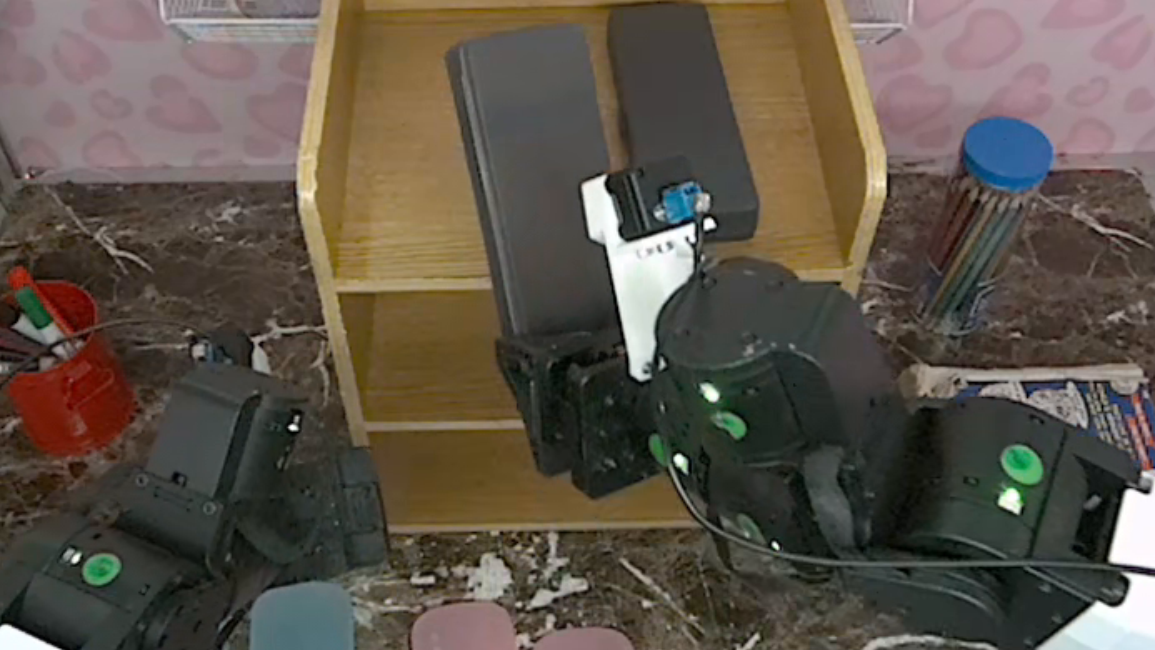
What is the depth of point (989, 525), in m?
0.427
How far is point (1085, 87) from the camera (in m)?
1.210
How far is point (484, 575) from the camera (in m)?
0.962
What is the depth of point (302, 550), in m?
0.696
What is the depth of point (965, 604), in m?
0.428
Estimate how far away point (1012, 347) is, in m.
1.102
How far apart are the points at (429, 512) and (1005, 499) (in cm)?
60.5
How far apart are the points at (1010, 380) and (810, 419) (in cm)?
67.0
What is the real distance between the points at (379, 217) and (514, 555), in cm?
33.8
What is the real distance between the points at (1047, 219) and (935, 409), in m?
0.797
